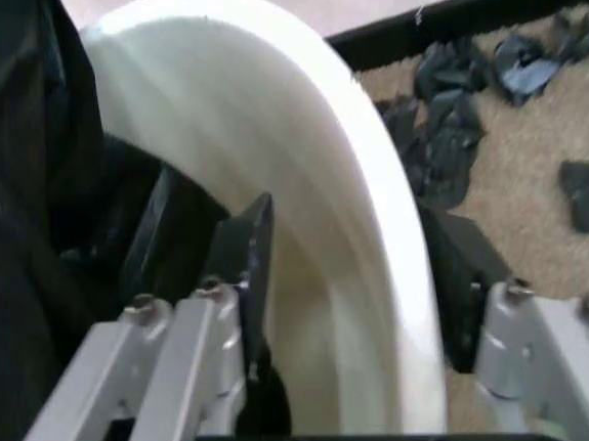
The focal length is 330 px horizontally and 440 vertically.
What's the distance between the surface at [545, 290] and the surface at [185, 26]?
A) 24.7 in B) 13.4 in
B)

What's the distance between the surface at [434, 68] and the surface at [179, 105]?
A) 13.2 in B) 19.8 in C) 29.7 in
A)

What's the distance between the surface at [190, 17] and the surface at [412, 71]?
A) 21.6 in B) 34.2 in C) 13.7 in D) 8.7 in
C)

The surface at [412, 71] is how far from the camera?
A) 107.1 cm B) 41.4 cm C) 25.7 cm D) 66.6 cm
B)

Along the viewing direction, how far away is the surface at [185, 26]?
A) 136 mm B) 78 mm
A)

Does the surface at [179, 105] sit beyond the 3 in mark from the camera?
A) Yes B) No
A)

